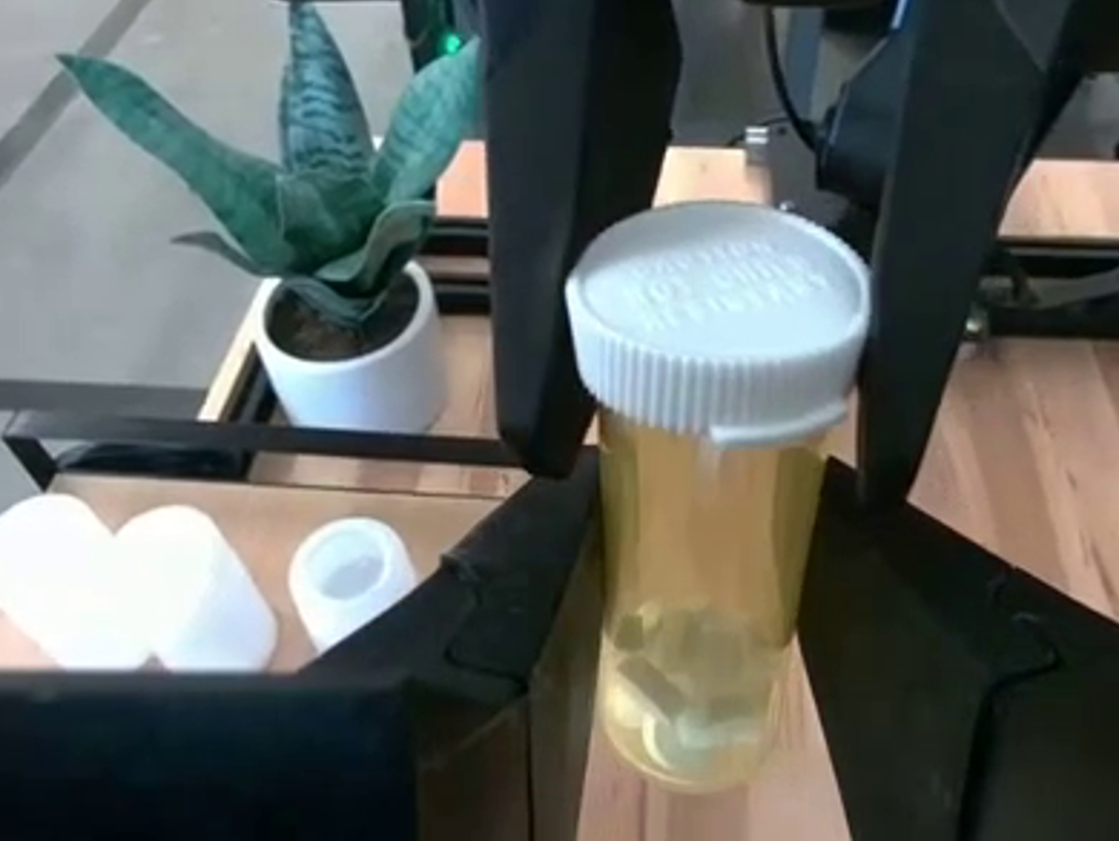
The potted plant never gets reached by a sideways scan starting at the image centre if the scan goes which way, right or left?
right
Which direction should the white cap at column 718, row 291 be pushed, toward the camera or away from the camera, so it ends up the same distance from the lens as the potted plant?
away from the camera
If someone wrongly assumed the white cap at column 718, row 291 and the potted plant were equally far from the camera, would they overestimate or underestimate how big the white cap at column 718, row 291 is compared with the potted plant?
overestimate
Suppose the potted plant gets nudged to the right in the picture; would it end up more centred?
yes
